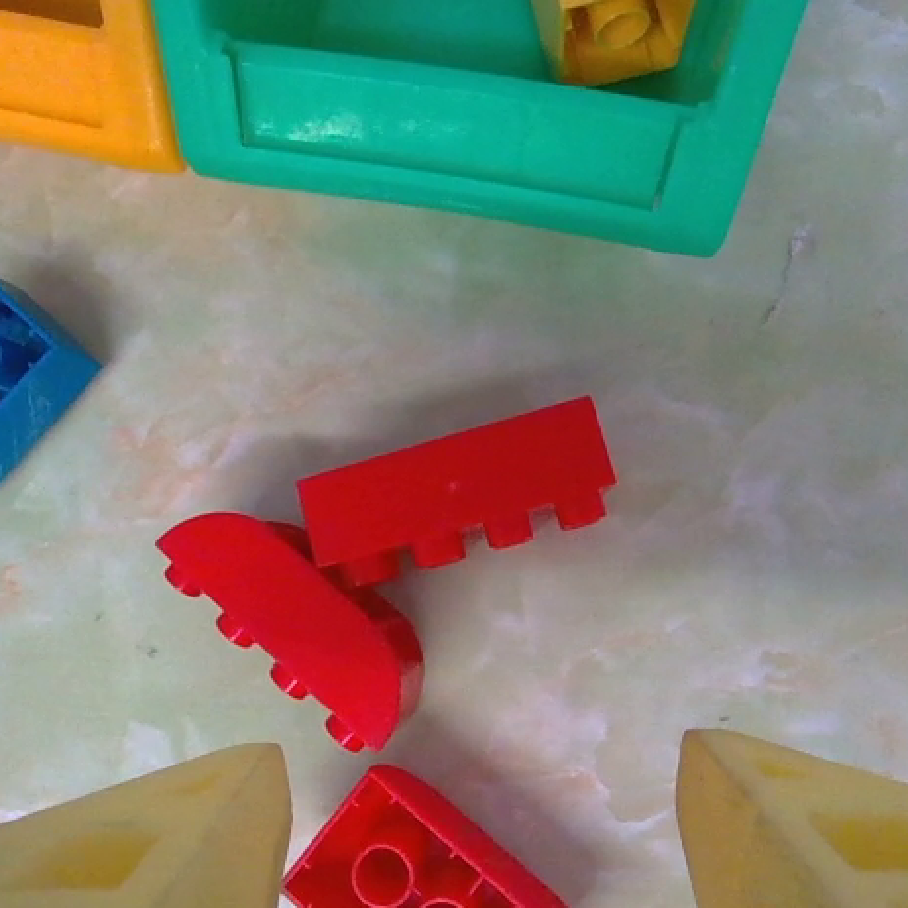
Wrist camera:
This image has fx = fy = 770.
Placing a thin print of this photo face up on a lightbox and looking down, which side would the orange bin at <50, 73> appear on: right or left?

left

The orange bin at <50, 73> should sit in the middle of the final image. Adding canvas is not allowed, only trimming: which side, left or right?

right

